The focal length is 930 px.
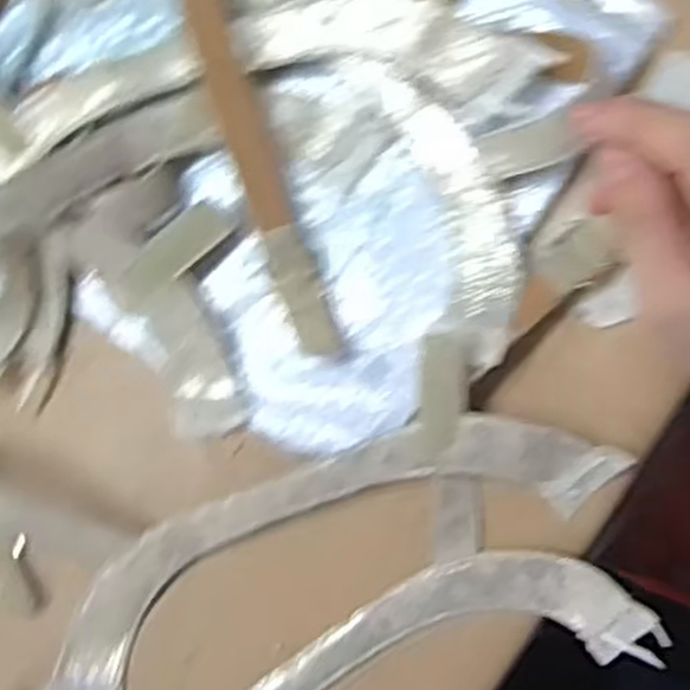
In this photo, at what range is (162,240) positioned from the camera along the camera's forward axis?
1.266ft

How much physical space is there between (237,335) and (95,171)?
85 mm

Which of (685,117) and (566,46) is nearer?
(685,117)

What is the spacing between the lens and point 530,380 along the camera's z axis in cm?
37.3

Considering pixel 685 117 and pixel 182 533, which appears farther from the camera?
pixel 182 533

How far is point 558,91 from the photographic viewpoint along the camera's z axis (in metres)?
0.35

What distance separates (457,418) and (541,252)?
0.07m

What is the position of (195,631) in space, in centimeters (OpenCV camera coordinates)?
(-6.4, 12.4, 39.5)

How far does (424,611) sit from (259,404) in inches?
4.36

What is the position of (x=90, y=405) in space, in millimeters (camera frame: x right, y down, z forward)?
(-111, 27, 412)

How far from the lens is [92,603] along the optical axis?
0.40 meters

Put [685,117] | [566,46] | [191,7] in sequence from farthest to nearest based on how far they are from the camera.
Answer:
[191,7]
[566,46]
[685,117]

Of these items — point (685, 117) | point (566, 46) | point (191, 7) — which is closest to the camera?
point (685, 117)

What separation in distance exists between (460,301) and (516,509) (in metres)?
0.09

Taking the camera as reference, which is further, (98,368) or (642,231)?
(98,368)

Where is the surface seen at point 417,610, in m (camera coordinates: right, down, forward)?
(0.030, 0.110, 0.377)

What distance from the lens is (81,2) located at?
41.1 centimetres

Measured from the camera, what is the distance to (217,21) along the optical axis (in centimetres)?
38.2

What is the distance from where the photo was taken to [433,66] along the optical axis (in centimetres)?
36.9

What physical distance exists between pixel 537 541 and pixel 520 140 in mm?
159

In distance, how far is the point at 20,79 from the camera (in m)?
0.41

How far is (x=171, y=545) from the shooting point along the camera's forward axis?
1.271 feet

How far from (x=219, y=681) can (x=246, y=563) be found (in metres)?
0.05
